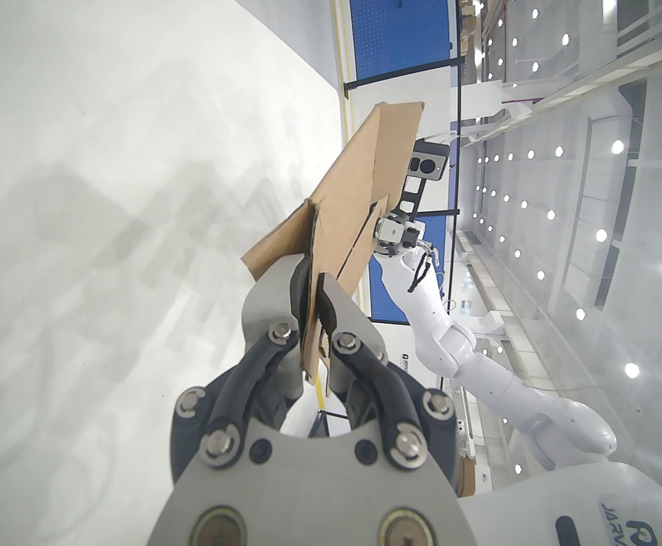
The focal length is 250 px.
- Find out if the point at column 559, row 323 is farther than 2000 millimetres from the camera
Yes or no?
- Yes
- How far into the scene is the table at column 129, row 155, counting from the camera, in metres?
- About 0.164 metres.
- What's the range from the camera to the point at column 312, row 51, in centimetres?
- About 186.8 centimetres.
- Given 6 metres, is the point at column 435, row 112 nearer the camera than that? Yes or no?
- Yes
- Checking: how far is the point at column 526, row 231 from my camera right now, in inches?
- It's 195.7 inches away.
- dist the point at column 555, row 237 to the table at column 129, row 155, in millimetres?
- About 6014 millimetres, straight-line.
